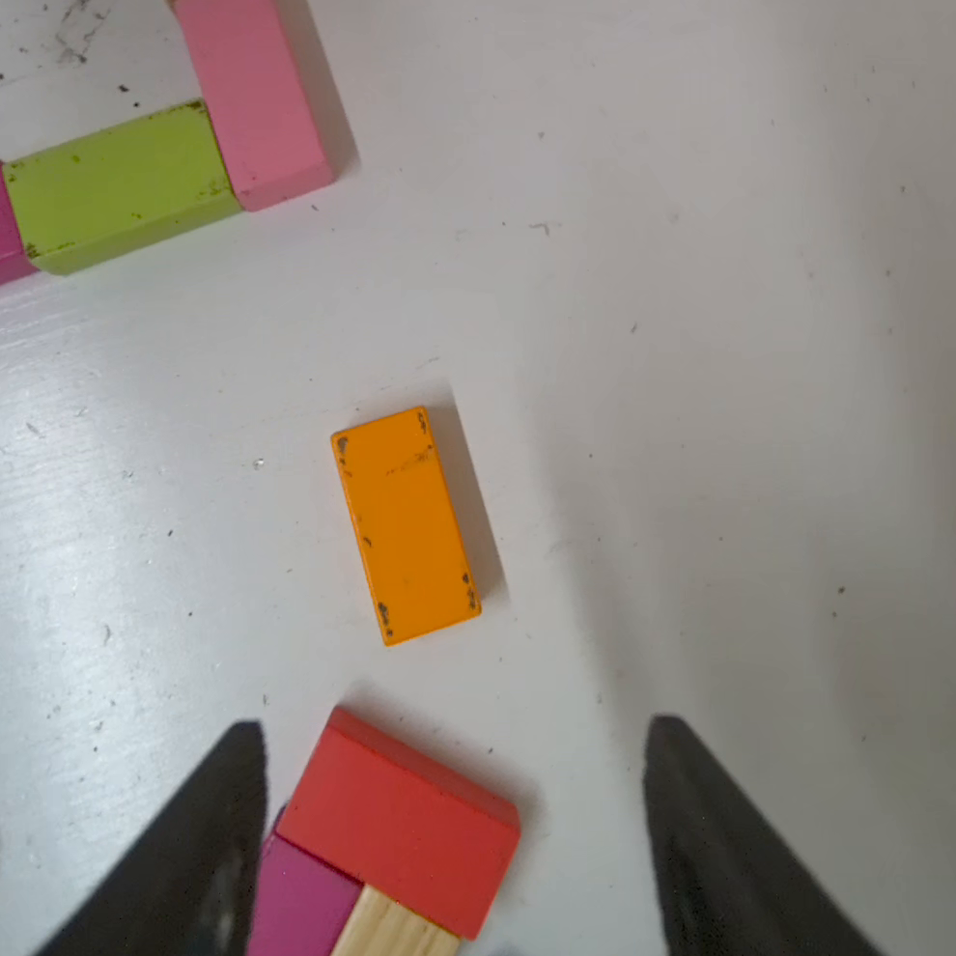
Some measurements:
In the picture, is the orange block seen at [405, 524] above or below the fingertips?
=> Above.
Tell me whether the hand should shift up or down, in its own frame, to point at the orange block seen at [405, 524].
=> Down.
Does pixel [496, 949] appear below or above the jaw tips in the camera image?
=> Below.
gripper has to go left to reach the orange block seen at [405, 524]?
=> Yes
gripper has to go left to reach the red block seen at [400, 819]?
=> Yes
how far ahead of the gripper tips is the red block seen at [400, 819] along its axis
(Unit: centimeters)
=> 4.8cm forward.
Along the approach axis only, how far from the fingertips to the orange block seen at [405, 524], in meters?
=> 0.087m.
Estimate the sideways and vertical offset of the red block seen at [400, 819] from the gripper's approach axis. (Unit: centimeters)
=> 1.2cm left, then 8.8cm down.
